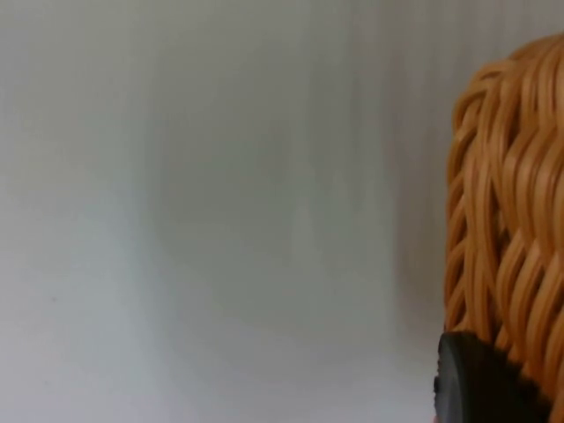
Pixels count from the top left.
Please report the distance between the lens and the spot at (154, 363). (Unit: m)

0.182m.

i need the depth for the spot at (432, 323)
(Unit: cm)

23.0cm.

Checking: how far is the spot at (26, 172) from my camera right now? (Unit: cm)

14.9cm.

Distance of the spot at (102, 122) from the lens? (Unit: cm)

15.4cm.

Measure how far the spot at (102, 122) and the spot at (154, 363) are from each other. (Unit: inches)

3.2in.

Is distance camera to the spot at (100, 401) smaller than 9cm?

Nope.

